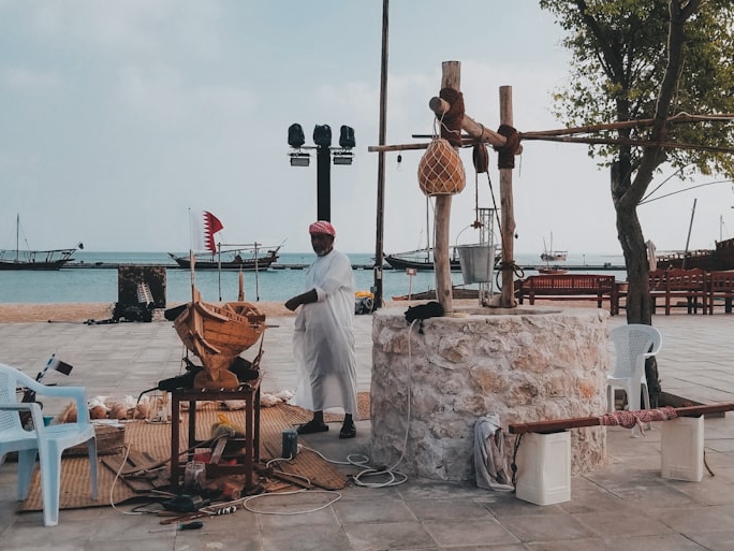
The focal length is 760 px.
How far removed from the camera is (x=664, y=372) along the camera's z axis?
8865 mm

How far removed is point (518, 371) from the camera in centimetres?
453

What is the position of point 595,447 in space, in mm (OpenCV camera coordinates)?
(1456, 1097, 4863)

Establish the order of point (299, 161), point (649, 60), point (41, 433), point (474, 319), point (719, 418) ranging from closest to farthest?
1. point (41, 433)
2. point (474, 319)
3. point (719, 418)
4. point (299, 161)
5. point (649, 60)

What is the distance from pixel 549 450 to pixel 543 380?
21.1 inches

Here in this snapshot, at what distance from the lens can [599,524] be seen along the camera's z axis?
381 cm

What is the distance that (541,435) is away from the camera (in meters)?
4.16

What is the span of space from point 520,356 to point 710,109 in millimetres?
9469

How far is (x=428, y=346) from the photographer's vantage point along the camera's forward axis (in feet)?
15.0

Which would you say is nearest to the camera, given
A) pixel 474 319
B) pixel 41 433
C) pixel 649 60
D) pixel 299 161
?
pixel 41 433

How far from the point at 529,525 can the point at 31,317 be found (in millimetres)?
16694

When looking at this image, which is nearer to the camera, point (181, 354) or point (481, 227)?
point (481, 227)

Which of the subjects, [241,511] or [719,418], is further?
[719,418]

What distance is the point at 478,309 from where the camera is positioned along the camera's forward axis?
6033mm

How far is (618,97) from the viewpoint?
34.2 feet

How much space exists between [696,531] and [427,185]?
246cm

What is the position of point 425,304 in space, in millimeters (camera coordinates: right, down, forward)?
(356, 177, 4640)

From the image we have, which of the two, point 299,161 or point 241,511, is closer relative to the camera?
point 241,511

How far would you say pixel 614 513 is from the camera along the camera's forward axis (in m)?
3.98

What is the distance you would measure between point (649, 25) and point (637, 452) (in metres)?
8.43

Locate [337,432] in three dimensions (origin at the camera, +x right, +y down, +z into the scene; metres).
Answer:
(-0.23, 1.22, 5.95)

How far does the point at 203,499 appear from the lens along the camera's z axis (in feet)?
13.6

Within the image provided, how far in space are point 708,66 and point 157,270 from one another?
37.6 ft
